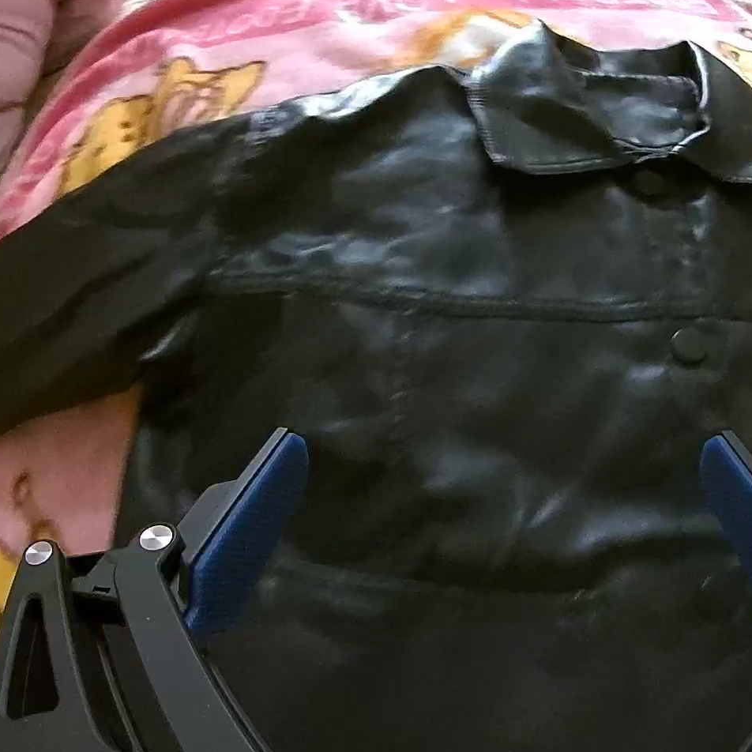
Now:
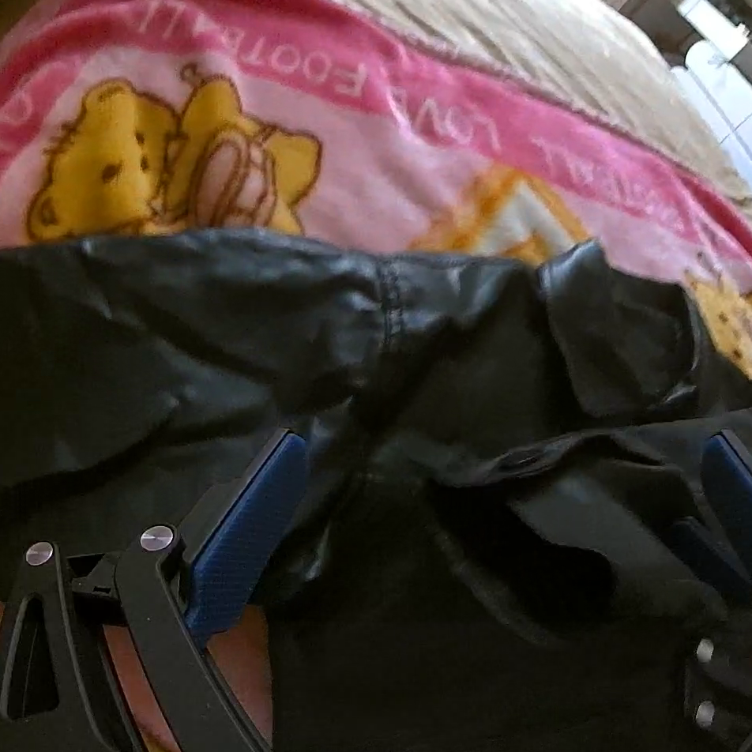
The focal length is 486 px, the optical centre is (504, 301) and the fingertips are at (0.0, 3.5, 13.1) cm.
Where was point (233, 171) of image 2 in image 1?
[179, 108]
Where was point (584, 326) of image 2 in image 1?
[518, 92]
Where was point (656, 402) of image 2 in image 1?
[648, 154]
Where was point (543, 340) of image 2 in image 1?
[470, 119]
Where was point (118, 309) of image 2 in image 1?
[82, 219]
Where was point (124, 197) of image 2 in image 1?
[107, 158]
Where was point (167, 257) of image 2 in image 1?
[112, 176]
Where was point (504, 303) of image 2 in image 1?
[409, 99]
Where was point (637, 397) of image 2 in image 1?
[612, 151]
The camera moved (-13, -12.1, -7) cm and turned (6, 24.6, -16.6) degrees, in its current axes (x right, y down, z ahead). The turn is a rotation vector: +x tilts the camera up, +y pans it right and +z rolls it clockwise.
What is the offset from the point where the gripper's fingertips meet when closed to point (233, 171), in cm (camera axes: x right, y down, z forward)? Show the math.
Match in image 1: (179, 108)
Lens distortion: too large to triangulate
Estimated depth ≈ 25.3 cm
Right of the camera ≈ -16.4 cm
Down from the camera ≈ -7.8 cm
From the fingertips = (right, down, depth) - fingertips = (-16.4, -7.8, 25.3) - (0.0, 3.5, 13.1) = (-16.4, -11.3, 12.2) cm
Between the fingers? no
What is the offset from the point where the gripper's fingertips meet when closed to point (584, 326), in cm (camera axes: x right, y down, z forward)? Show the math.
Match in image 1: (518, 92)
Lens distortion: small
With the camera's turn undone = (518, 92) rotated by (-6, -24.6, 16.6) degrees = (361, 122)
Parallax in x = 361 - 584 = -223 px
Pixels from centre = 361 - 504 = -143 px
Depth = (focal length · move right - pixels from centre · move ahead) / parallax = (486 · (-13) - (-143) · (-7)) / (-223) = (-6318 - 1001) / (-223) = -7319 / (-223) = 32.8 cm
Right of the camera = (x - centre x) · depth / focal length = (584 - 504) · 32.8 / 486 = 5.4 cm
Down from the camera = (y - centre y) · depth / focal length = (326 - 301) · 32.8 / 486 = 1.7 cm
From the fingertips = (right, down, depth) - fingertips = (5.4, 1.7, 32.8) - (0.0, 3.5, 13.1) = (5.4, -1.8, 19.7) cm
Between the fingers? no
